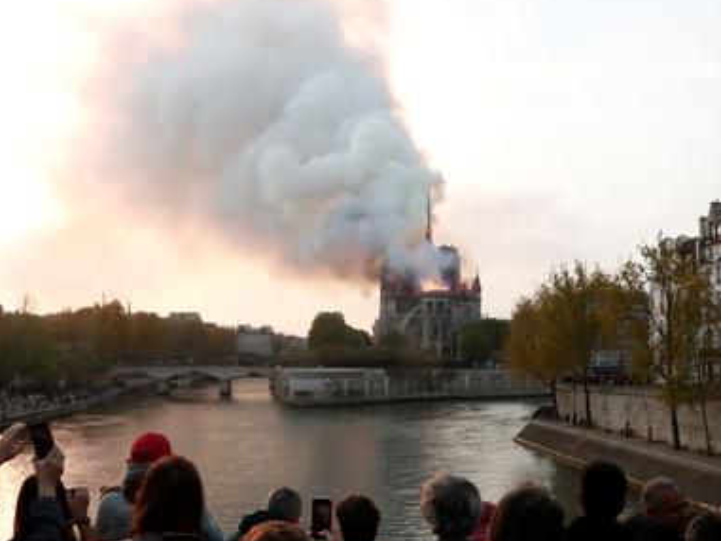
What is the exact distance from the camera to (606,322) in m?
55.5

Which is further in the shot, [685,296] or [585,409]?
[585,409]

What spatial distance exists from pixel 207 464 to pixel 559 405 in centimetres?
3241

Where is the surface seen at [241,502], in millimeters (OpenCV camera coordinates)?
(-5054, 9867, 39427)

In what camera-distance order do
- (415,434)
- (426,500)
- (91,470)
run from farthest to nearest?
(415,434) → (91,470) → (426,500)

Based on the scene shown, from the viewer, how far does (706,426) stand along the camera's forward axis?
151ft

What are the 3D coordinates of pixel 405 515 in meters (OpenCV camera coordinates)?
(1.79, 9.53, 35.75)

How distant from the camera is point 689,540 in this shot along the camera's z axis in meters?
4.58

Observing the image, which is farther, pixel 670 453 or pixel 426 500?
pixel 670 453

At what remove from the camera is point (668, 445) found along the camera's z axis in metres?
50.7

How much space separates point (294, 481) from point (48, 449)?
138 feet

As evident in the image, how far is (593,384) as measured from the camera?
67186 mm

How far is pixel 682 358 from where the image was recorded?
153 ft

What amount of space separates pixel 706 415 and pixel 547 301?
749 inches

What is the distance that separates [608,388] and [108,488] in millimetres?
59189

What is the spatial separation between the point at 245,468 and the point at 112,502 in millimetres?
46043

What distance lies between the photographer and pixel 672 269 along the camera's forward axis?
1879 inches

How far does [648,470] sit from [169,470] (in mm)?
43824

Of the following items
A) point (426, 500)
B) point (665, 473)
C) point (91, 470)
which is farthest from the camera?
point (91, 470)

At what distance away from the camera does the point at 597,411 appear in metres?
64.9

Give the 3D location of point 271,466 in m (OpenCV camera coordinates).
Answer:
(-5.09, 11.27, 53.17)

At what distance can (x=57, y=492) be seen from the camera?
595 centimetres

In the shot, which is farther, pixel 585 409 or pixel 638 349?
pixel 585 409
